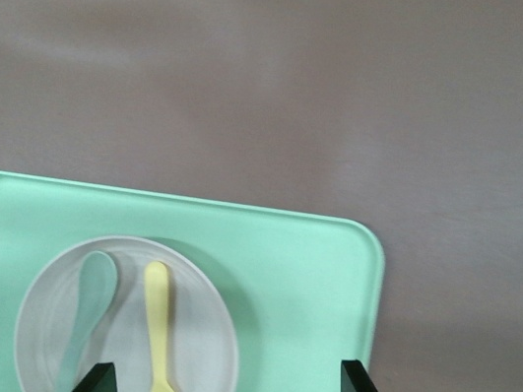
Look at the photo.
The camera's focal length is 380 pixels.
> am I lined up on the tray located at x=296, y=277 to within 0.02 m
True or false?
false
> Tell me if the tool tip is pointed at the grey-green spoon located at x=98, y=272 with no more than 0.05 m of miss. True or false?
false
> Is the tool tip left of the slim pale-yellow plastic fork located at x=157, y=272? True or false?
false
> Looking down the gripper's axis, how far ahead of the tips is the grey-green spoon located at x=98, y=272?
approx. 0.163 m
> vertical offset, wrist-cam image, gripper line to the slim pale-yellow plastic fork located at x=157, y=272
0.005 m up
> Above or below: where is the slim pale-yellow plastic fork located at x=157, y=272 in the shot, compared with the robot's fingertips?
above
